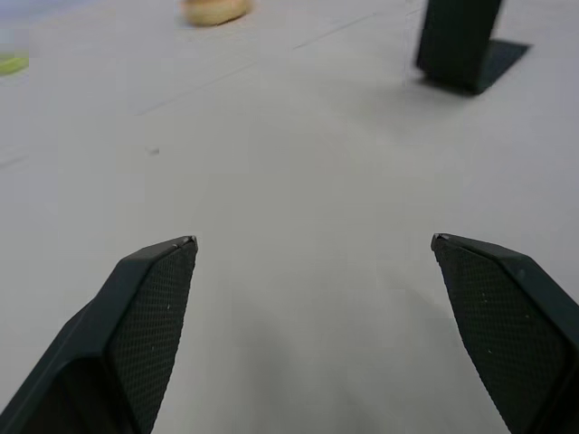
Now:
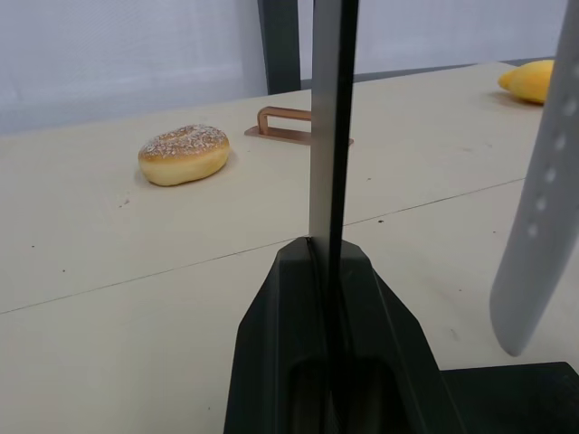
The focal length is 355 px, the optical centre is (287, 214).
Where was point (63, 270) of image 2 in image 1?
[191, 84]
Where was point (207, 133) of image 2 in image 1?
out of view
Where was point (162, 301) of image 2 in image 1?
[278, 78]
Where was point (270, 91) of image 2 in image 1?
out of view
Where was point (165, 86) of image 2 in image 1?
out of view
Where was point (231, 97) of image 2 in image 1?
out of view
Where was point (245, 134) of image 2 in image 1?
out of view
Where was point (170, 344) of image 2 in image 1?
[304, 88]
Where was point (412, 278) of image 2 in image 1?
[414, 41]
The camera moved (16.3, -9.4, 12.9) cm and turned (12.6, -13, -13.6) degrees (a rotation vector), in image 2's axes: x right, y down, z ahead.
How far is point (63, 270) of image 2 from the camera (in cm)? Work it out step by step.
In image 1: (191, 84)
Lens distortion: small
With the camera's turn undone = (191, 84) rotated by (-12.6, 13, 13.6) degrees = (298, 161)
Disparity in x = 298 − 63 = 235 px
Pixels from centre = 298 − 287 = 11 px
Depth = (focal length × move right − pixels from centre × move ahead) ÷ disparity = (355 × 16.3 − 11 × 12.9) ÷ 235 = (5786.5 − 141.9) ÷ 235 = 5644.6 ÷ 235 = 24.0 cm
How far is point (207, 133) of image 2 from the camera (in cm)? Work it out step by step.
In image 1: out of view, so can't triangulate
Depth by eye ≈ 35.5 cm
